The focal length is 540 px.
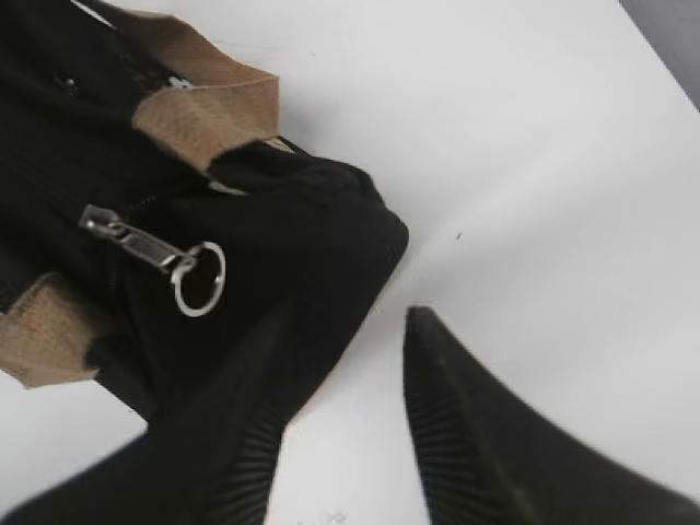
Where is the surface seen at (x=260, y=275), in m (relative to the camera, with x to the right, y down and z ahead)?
(-0.029, 0.010, 0.171)

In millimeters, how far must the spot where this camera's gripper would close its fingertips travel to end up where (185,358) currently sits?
63

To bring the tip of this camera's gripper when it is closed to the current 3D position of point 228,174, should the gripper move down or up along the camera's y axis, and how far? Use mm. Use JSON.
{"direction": "up", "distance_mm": 45}

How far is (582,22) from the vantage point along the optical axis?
0.33 m

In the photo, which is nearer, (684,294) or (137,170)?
(137,170)

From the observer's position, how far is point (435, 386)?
0.09 meters

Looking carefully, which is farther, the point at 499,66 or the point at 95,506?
the point at 499,66

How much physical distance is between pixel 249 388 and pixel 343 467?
0.24 m

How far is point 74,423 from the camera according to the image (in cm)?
31.9

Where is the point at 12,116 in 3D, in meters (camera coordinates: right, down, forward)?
(-0.100, -0.037, 0.160)

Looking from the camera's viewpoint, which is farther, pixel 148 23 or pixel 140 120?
pixel 148 23

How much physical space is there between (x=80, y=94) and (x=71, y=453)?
0.23 meters

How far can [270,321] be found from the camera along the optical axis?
11.2 centimetres

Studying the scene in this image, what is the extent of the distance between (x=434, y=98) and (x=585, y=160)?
0.10 meters

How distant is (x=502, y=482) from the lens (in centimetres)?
6.2

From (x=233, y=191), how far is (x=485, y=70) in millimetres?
225

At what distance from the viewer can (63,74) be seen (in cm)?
18.1

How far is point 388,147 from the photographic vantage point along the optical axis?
1.072 feet

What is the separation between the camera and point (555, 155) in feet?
1.04

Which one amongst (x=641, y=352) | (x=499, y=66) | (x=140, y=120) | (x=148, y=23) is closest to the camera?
(x=140, y=120)

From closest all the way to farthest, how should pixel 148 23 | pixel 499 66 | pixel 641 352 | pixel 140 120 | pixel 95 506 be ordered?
pixel 95 506 → pixel 140 120 → pixel 148 23 → pixel 641 352 → pixel 499 66

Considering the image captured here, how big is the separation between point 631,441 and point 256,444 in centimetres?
27.6

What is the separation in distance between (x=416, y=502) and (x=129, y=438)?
168 millimetres

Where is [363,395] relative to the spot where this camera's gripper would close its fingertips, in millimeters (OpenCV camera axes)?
(8, 62, 186)

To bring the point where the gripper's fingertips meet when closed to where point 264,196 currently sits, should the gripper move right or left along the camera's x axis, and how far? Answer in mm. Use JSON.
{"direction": "left", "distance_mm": 25}

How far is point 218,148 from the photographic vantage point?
15.6 centimetres

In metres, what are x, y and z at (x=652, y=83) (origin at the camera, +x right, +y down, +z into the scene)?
(0.177, -0.094, 0.319)
